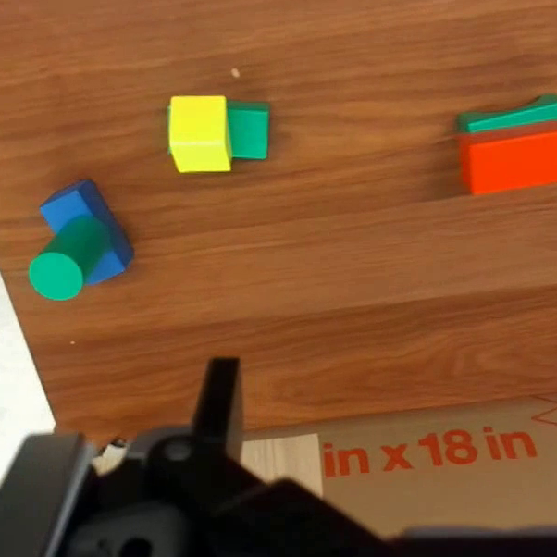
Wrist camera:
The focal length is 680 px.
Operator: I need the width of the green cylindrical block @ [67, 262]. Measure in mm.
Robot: 28 mm
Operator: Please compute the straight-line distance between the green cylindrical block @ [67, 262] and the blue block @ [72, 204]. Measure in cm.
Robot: 6.5 cm
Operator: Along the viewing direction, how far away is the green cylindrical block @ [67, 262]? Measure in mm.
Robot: 366 mm
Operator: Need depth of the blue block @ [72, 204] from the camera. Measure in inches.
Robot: 16.4 in
